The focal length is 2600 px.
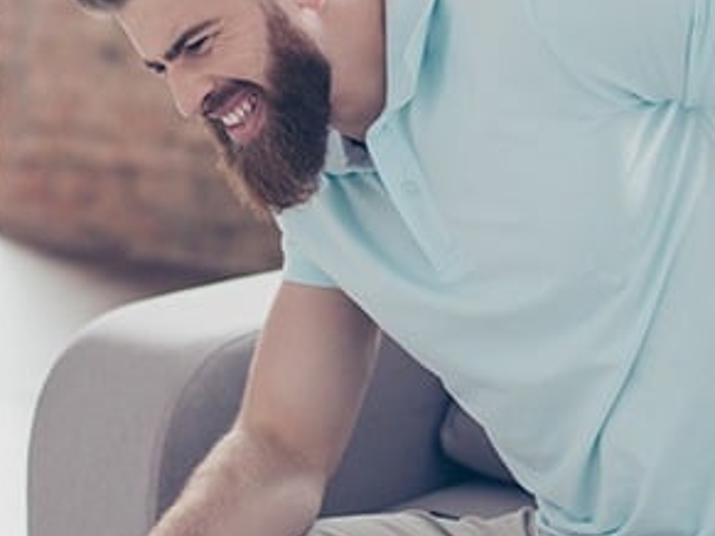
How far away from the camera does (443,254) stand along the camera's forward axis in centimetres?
204

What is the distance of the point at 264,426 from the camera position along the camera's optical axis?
215cm

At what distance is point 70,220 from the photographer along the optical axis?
21.5 feet

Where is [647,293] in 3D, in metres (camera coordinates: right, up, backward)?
(0.22, -0.02, -1.98)

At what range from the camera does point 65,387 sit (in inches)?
92.0

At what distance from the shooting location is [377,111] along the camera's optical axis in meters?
2.07

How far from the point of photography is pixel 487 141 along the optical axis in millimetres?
2004

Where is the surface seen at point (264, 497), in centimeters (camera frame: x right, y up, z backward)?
(-8, -19, -210)

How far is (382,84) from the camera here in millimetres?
2066

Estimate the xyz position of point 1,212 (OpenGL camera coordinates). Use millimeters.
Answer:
(-921, 143, -6710)

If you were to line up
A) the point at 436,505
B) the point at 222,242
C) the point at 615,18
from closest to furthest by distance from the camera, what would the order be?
the point at 615,18 → the point at 436,505 → the point at 222,242

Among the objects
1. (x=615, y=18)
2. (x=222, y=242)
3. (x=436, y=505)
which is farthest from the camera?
(x=222, y=242)

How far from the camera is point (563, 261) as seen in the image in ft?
6.51

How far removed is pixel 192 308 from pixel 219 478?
0.35 m

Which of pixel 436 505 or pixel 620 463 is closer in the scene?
pixel 620 463

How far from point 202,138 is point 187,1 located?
13.8 ft

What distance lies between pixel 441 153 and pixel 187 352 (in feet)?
1.24

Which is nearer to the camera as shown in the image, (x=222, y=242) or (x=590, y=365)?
(x=590, y=365)

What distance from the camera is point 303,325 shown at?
7.11 ft

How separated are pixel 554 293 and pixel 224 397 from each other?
43 centimetres

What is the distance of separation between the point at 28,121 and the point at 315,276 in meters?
4.53

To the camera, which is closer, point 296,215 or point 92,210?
point 296,215

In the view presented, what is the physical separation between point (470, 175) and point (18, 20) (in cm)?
468
